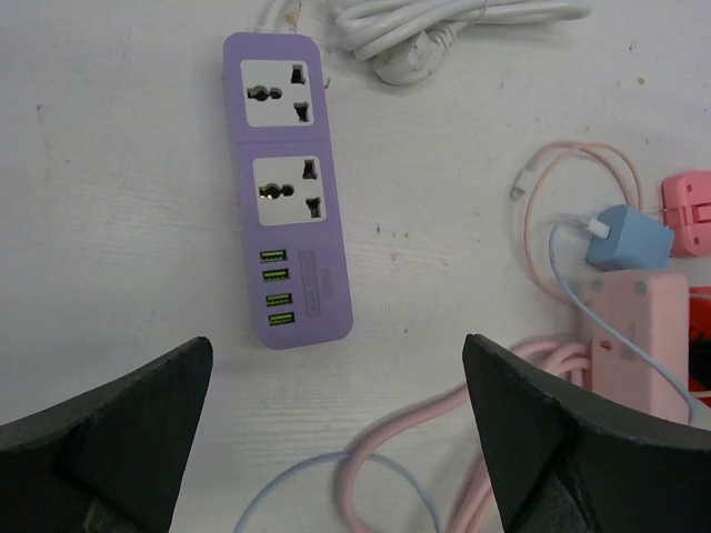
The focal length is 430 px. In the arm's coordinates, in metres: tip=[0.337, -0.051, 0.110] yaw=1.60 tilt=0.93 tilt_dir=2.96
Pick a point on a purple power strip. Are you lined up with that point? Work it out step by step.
Purple power strip: at (288, 188)
Spot straight below the gripper: (305, 327)
Gap right in the image ≈ -0.009 m
Gap up in the image ≈ 0.069 m
Image right, in the arm's axes = (cos(yaw), sin(yaw)) = (cos(1.60), sin(1.60)) = (-0.029, 1.000)
Image up, in the arm's axes = (-sin(yaw), cos(yaw)) = (-1.000, -0.029)
Move = gap right · image right + gap up · image up = -0.009 · (-0.029, 1.000) + 0.069 · (-1.000, -0.029) = (-0.069, -0.011) m
Target = tip + move = (0.337, -0.051) + (-0.069, -0.011) = (0.268, -0.062) m
Length of the move = √((-0.069)² + (-0.011)²) = 0.070 m
Lined up (within 0.02 m)? 0.070 ≥ 0.02, so no
